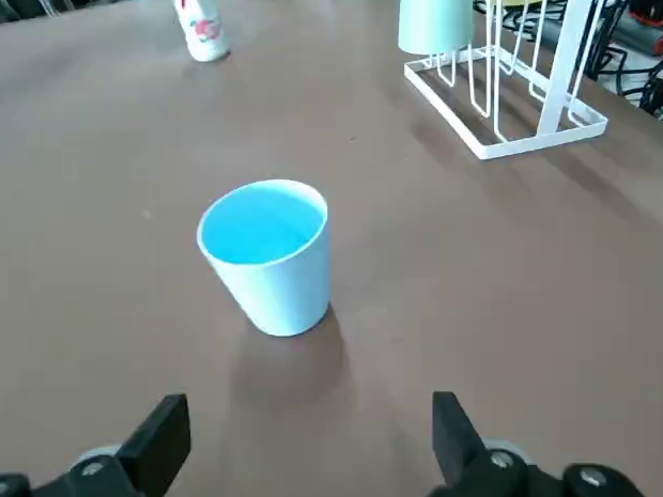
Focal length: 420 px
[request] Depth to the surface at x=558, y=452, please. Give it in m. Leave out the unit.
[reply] 0.209
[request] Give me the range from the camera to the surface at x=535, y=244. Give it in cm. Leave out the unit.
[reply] 30.8
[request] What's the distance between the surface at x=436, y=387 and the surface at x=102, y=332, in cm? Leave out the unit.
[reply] 23.7
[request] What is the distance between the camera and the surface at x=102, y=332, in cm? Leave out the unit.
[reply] 30.1
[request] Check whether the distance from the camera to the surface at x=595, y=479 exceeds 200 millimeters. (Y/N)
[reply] N
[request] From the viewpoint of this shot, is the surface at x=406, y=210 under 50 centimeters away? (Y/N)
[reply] Y
